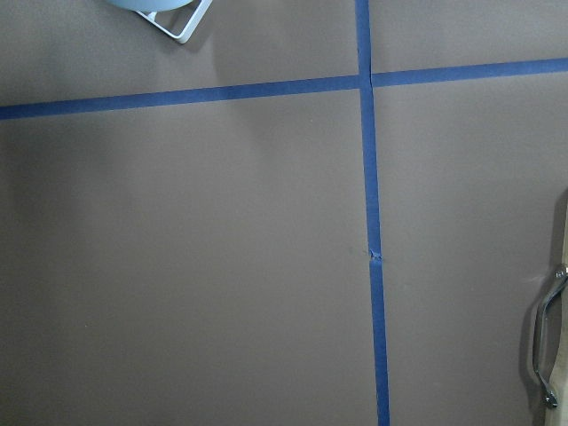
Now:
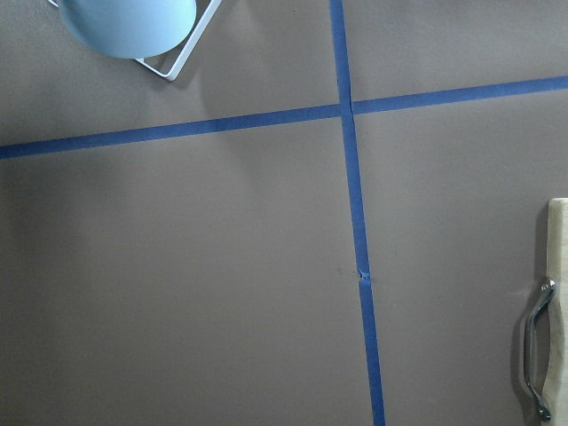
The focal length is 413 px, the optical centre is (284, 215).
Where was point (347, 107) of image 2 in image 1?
[366, 79]
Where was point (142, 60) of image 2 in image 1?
[152, 19]
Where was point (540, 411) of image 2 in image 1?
[547, 398]
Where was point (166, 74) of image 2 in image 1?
[177, 36]
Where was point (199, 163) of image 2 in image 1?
[209, 132]
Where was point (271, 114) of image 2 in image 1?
[286, 83]
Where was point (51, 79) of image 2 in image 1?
[56, 37]
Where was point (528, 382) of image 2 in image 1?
[536, 369]
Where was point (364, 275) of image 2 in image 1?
[375, 255]
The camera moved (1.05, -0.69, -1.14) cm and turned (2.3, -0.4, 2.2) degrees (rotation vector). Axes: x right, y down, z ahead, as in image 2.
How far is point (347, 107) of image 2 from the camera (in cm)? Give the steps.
Same point in image 1: (366, 79)
Lens distortion: small
Corrected for the turn = (366, 79) rotated by (-2.3, 0.4, -2.2) degrees = (363, 94)
Parallax in x = 363 - 347 = 16 px
Pixels from centre = 363 - 284 = 79 px
Depth = (focal length * move right - pixels from centre * move ahead) / parallax = (413 * 1.05 - 79 * (-1.14)) / 16 = (433.65 - (-90.06)) / 16 = 523.71 / 16 = 32.7 cm
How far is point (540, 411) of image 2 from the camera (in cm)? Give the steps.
Same point in image 1: (547, 398)
Lens distortion: small
Corrected for the turn = (547, 398) rotated by (-2.3, 0.4, -2.2) degrees = (563, 408)
Parallax in x = 563 - 540 = 23 px
Pixels from centre = 563 - 284 = 279 px
Depth = (focal length * move right - pixels from centre * move ahead) / parallax = (413 * 1.05 - 279 * (-1.14)) / 23 = (433.65 - (-318.06)) / 23 = 751.71 / 23 = 32.7 cm
